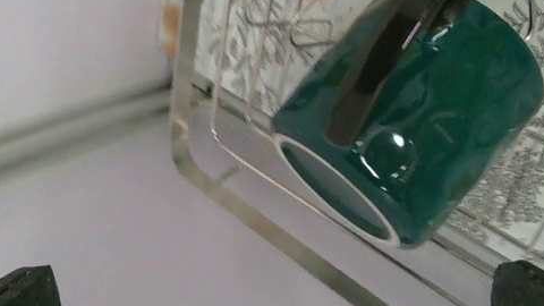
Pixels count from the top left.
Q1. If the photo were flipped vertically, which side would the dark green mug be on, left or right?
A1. right

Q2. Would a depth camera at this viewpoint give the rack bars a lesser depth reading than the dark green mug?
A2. no

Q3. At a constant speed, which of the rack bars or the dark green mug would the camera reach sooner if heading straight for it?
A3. the dark green mug

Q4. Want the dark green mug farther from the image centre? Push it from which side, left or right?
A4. left

